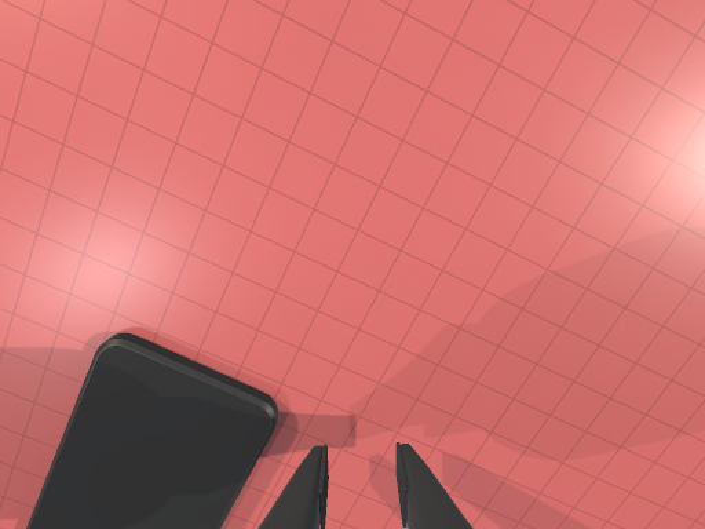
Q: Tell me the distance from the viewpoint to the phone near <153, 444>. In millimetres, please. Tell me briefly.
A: 170 millimetres.
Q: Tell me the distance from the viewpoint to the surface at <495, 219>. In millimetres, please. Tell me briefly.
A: 154 millimetres.
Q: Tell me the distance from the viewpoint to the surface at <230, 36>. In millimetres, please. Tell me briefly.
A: 138 millimetres.
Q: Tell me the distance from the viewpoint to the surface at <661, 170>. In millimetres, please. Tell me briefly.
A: 149 millimetres.
